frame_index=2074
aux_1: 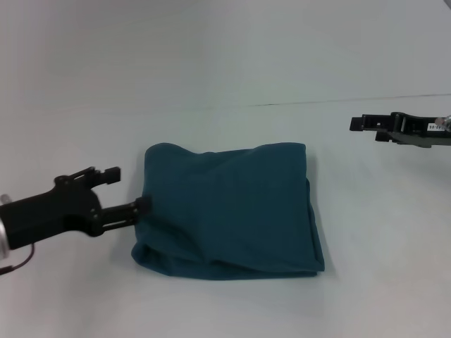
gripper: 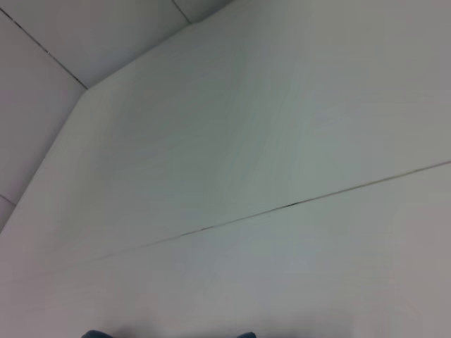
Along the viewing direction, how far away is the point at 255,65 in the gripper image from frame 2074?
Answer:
63.2 centimeters
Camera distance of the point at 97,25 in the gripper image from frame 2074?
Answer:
99.4 centimeters
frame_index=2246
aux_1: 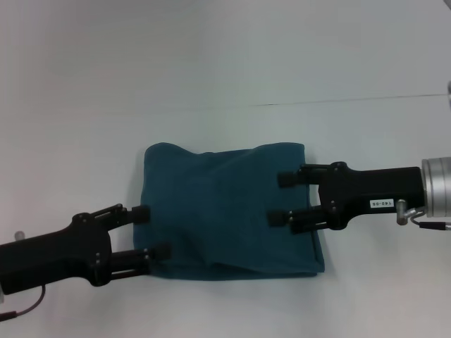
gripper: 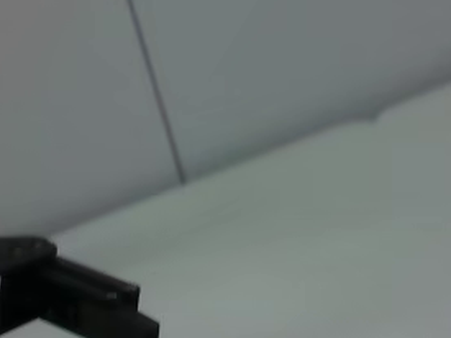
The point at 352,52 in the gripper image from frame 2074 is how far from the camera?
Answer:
50.0 centimeters
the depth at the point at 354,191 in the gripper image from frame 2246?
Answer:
76.6 centimeters
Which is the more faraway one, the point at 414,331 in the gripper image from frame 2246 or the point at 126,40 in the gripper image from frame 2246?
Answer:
the point at 126,40 in the gripper image from frame 2246
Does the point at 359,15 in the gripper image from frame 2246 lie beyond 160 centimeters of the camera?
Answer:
no
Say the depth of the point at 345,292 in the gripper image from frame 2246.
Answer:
62.3 centimeters
